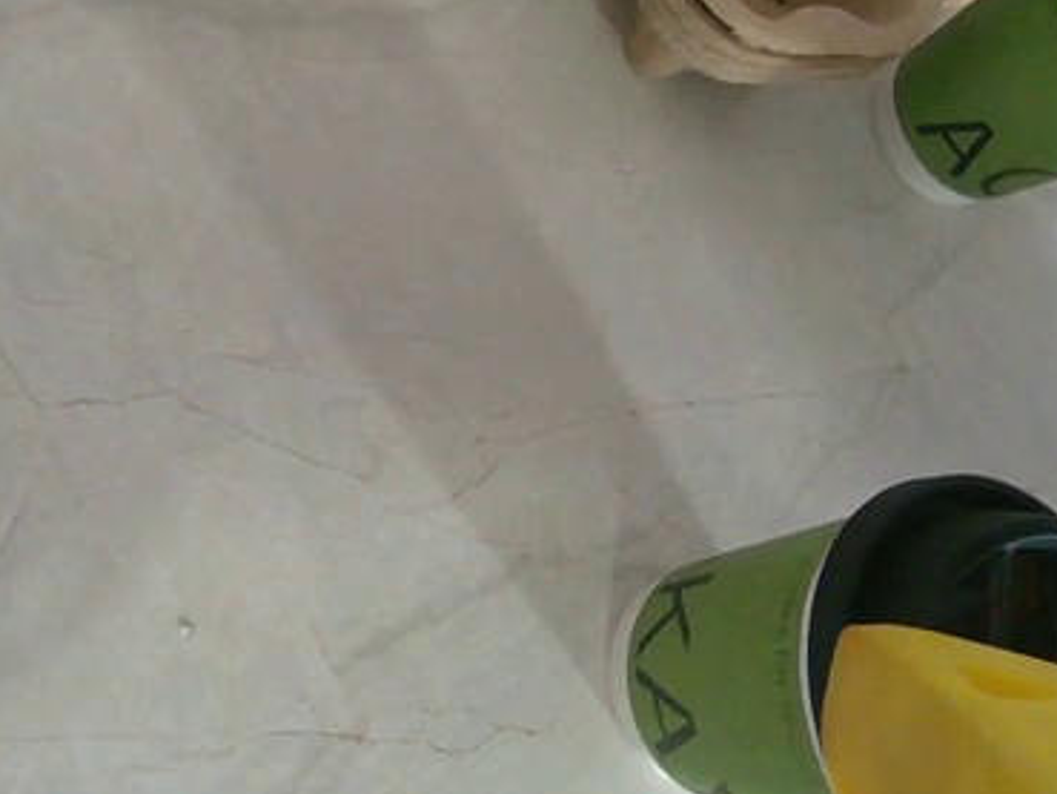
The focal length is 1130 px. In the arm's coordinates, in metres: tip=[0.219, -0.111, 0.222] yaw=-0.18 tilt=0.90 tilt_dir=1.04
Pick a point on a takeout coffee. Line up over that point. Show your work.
Takeout coffee: pixel (746, 672)
Going straight down, the gripper lands at: (56, 706)
Offset right in the picture ≈ 0.144 m
Offset up in the picture ≈ 0.006 m
Picture right, in the arm's axes = (cos(yaw), sin(yaw)) = (cos(-0.18), sin(-0.18)) = (0.984, -0.179)
Picture up, in the arm's axes = (-sin(yaw), cos(yaw)) = (0.179, 0.984)
Move = offset right * picture right + offset up * picture up = 0.144 * (0.984, -0.179) + 0.006 * (0.179, 0.984) = (0.143, -0.020) m
New position = tip + move = (0.219, -0.111) + (0.143, -0.020) = (0.362, -0.131) m
Distance to move = sqrt(0.143^2 + (-0.020)^2) = 0.144 m
Already lined up (within 0.02 m)? 0.144 >= 0.02, so no
